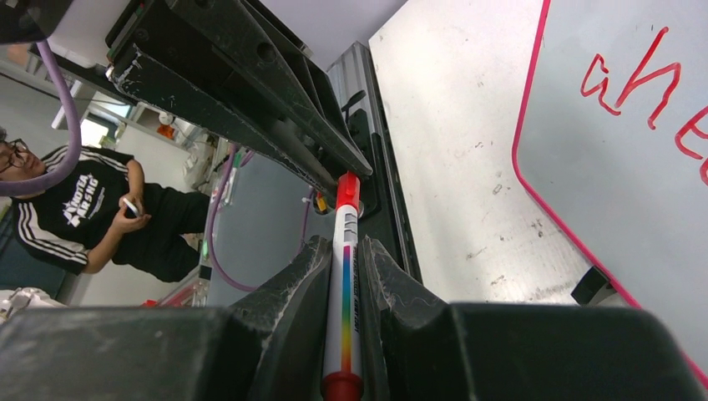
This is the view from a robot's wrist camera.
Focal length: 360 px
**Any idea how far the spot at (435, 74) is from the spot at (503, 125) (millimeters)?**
about 153 mm

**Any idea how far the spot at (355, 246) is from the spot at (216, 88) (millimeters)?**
about 104 mm

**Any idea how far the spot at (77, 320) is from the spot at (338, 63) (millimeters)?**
about 740 mm

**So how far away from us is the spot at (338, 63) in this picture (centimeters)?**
about 71.6 cm

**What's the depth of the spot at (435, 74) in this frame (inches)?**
about 19.4 in

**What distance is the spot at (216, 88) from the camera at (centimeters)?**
about 17.3 cm

